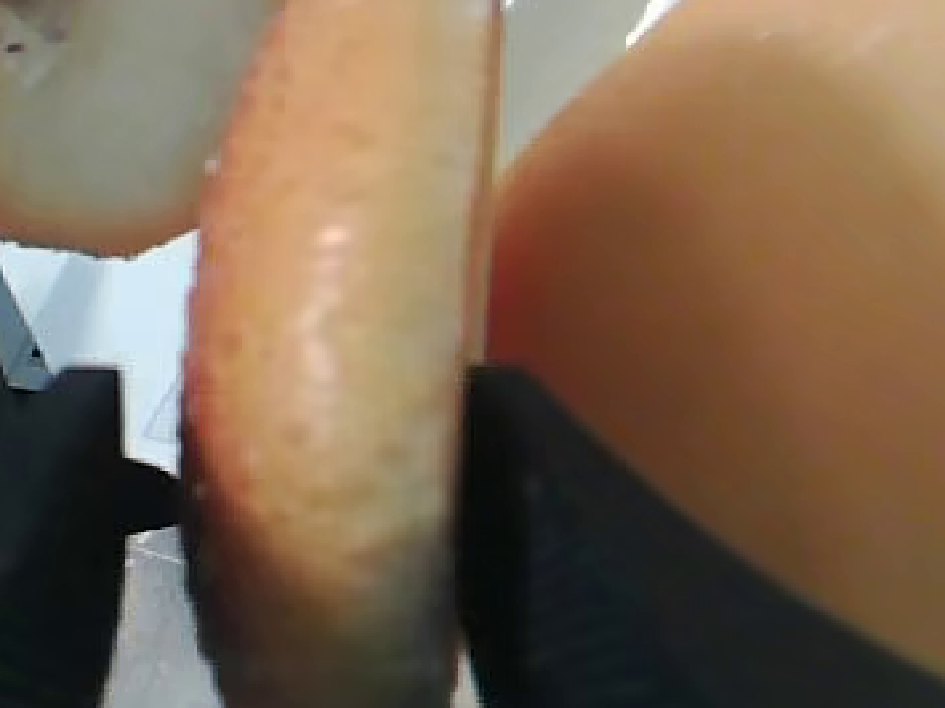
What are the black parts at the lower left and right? Gripper jaws
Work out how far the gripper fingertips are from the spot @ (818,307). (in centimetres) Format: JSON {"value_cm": 6.3}
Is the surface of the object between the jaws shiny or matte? Shiny, with bright highlights
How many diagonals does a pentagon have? A pentagon has five diagonals.
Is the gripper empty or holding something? Holding something
